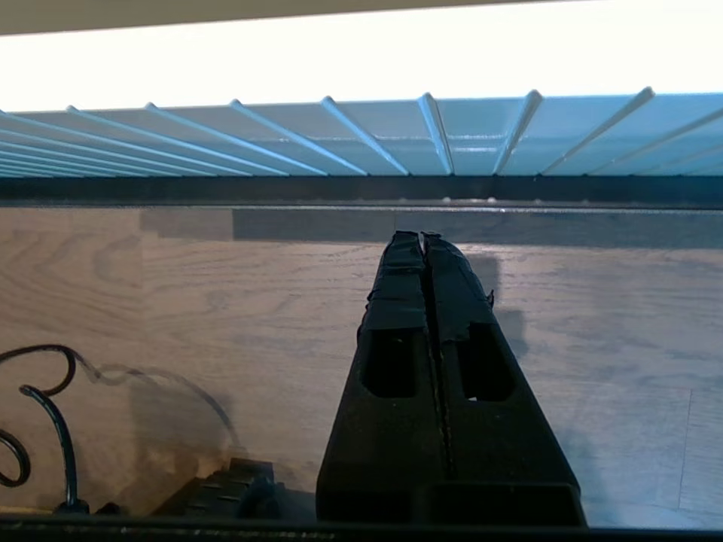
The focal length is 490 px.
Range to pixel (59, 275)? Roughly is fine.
628 mm
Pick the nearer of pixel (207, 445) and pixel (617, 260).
pixel (617, 260)
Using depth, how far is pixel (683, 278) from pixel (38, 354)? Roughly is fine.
778 mm
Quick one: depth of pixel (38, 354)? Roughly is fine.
647 mm
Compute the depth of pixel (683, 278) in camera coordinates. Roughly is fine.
474 mm
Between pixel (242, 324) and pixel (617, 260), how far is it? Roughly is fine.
422 mm
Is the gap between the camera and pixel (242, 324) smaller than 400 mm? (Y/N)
N
